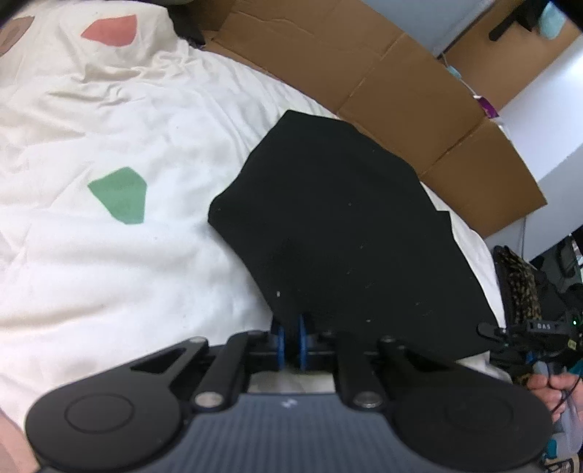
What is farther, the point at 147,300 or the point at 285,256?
the point at 285,256

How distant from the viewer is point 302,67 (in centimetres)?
40.1

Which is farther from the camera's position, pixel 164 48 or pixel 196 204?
pixel 164 48

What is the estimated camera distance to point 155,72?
0.712 ft

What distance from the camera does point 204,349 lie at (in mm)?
89

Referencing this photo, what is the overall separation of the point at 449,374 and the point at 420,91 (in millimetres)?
486

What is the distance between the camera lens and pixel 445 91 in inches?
13.64

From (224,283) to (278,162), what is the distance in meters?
0.116

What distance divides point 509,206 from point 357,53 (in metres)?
0.448

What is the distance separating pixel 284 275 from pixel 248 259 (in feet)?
0.079

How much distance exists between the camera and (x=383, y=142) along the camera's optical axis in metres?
0.462

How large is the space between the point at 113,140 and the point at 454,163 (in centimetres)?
54.5

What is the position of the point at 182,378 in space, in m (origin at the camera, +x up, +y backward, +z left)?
(-0.037, -0.069, 0.033)

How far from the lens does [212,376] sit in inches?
2.69

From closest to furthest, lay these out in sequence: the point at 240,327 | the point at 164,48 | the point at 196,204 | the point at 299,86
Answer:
1. the point at 240,327
2. the point at 196,204
3. the point at 164,48
4. the point at 299,86

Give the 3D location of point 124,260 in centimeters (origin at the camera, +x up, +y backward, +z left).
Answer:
(-0.3, -13.4, 9.8)

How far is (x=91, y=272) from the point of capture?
11.9 cm

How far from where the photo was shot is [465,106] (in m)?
0.347

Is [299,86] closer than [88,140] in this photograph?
No

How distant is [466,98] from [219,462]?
0.550 m

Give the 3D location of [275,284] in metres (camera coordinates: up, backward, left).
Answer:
(-0.017, -0.156, 0.009)

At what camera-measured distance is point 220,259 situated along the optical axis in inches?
6.64

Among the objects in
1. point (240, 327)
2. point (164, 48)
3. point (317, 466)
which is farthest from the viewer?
point (164, 48)
